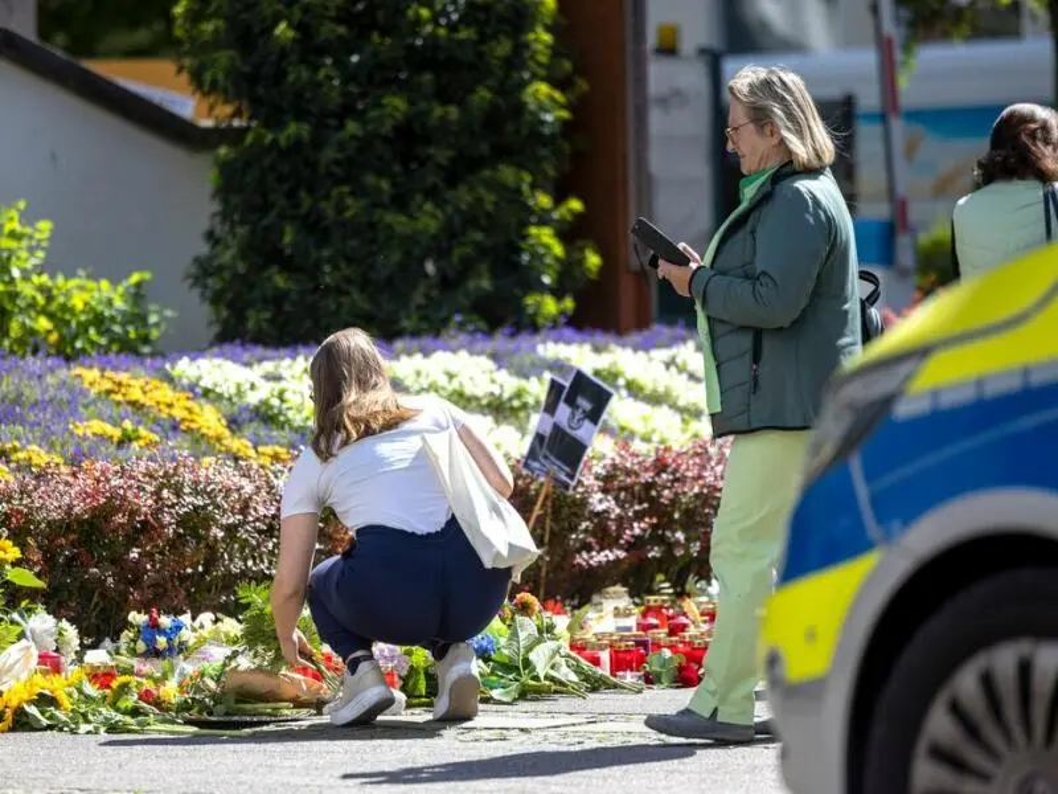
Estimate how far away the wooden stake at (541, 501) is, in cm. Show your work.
Endpoints: (549, 478), (529, 530)
Actual size: about 21.6 cm
Apparent size = sqrt((549 - 529)^2 + (530 - 478)^2) = 56 px
Focal length: about 4780 px
Depth = focal length * actual size / apparent size = 4780 * 21.6 / 56 = 1843.7 cm
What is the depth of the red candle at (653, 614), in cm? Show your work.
Endpoints: (653, 596), (652, 630)
Actual size: about 13.8 cm
Apparent size = sqrt((653 - 652)^2 + (630 - 596)^2) = 34 px
Depth = focal length * actual size / apparent size = 4780 * 13.8 / 34 = 1940.1 cm
